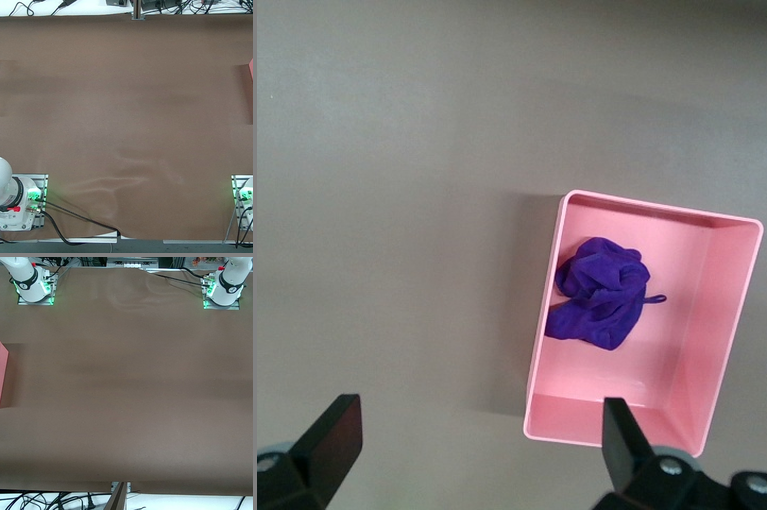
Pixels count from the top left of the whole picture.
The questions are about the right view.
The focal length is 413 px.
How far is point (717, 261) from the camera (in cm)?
56.2
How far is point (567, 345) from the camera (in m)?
0.61
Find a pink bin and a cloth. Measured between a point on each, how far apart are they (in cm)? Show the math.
Pink bin: pixel (723, 320), depth ≈ 52.9 cm
Cloth: pixel (602, 293), depth ≈ 54.1 cm
Offset across the image ≈ 16.0 cm
Depth offset = 54.1 − 52.9 = 1.2 cm
Distance = √(offset across the image² + depth offset²) = √(16.0² + 1.2²) = 16.0 cm
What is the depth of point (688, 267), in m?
0.59
